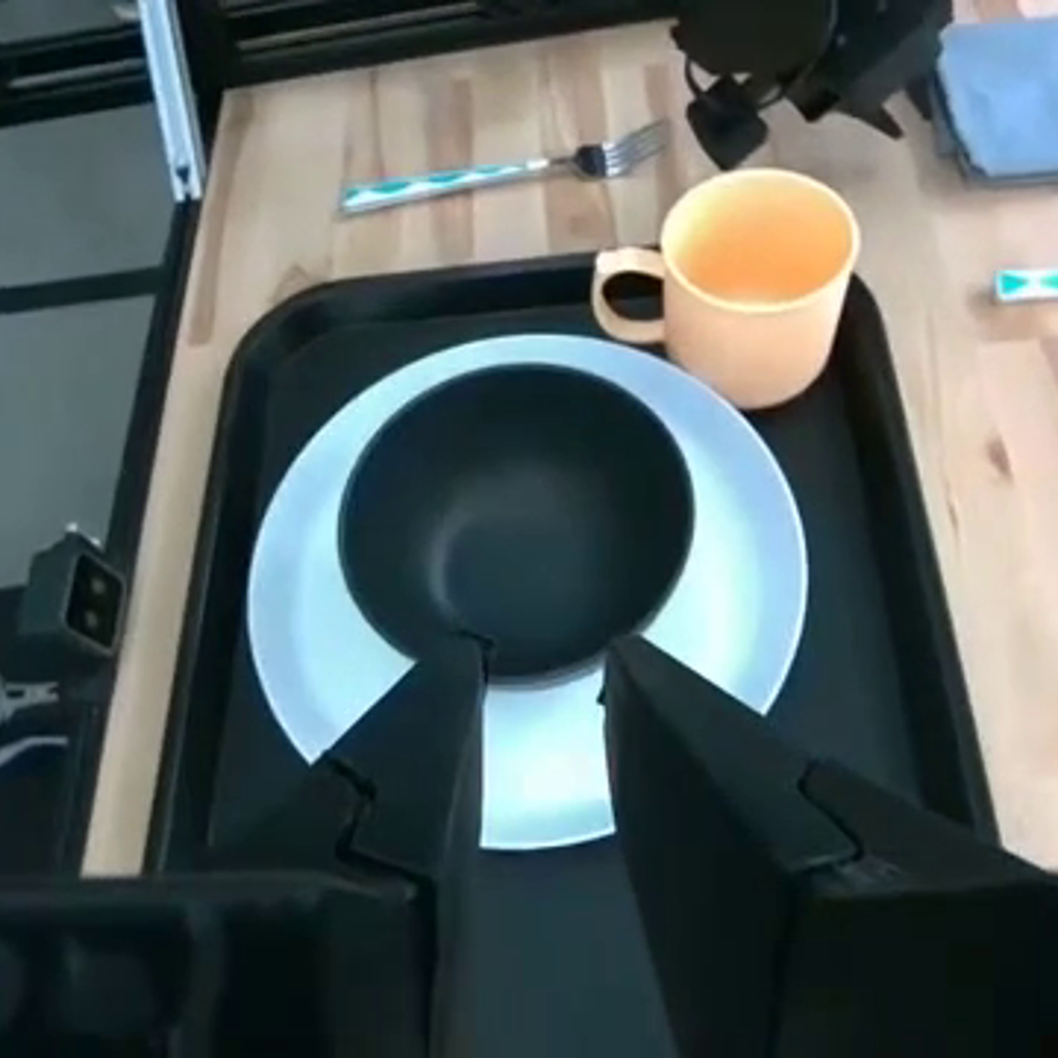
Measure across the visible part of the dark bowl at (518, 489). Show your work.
True span ≈ 14.9 cm
Edge pixels: (352, 478), (683, 561)
Apparent span = sqrt((683 - 352)^2 + (561 - 478)^2) = 341 px
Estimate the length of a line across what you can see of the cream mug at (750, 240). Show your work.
True span ≈ 10.0 cm
Edge pixels: (681, 365), (788, 172)
Apparent span = sqrt((788 - 681)^2 + (365 - 172)^2) = 221 px
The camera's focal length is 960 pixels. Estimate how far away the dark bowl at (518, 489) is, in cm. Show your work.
Depth = focal length * true span / apparent span = 960 * 14.9 / 341 = 41.9 cm
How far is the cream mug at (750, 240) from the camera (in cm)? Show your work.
Depth = focal length * true span / apparent span = 960 * 10.0 / 221 = 43.4 cm
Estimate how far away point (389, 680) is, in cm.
44.4
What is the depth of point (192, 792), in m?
0.441
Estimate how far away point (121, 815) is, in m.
0.454
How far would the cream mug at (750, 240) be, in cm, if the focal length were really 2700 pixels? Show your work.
Depth = focal length * true span / apparent span = 2700 * 10.0 / 221 = 122.2 cm
